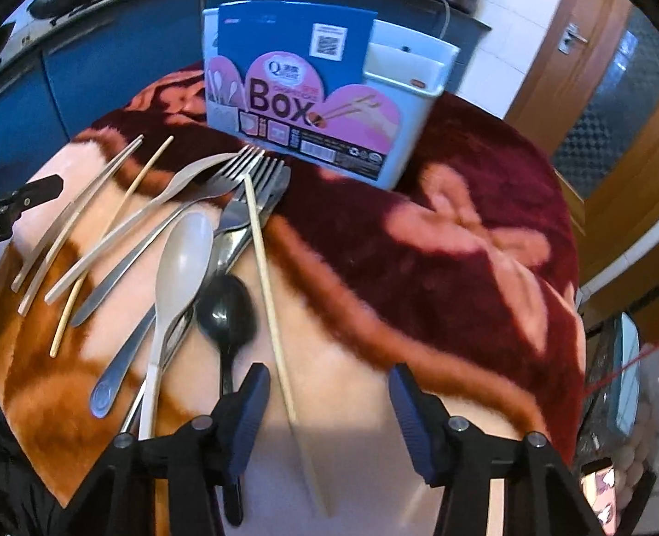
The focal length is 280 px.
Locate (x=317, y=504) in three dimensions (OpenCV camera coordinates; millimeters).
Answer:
(-5, 98, 87)

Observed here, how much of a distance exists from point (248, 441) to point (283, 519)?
0.050 meters

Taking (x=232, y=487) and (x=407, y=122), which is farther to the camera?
(x=407, y=122)

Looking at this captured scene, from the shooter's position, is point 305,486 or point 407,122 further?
point 407,122

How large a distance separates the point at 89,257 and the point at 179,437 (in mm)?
136

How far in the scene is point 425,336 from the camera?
137mm

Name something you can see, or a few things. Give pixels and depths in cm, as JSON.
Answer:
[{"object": "wooden chopstick", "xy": [273, 324], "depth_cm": 12.9}]

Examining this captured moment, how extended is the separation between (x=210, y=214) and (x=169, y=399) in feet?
0.357

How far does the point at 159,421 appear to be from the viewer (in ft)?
0.317

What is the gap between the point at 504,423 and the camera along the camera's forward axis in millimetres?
114

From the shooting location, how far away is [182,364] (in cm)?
11.4

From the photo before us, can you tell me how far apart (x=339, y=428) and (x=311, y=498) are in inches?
1.38

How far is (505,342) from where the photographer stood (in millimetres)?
141

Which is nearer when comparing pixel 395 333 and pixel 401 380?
pixel 401 380

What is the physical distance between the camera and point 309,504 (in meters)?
0.087

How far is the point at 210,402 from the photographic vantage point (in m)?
0.107

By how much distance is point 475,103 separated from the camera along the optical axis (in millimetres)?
1144

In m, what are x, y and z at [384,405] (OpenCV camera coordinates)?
(0.025, 0.062, 0.116)
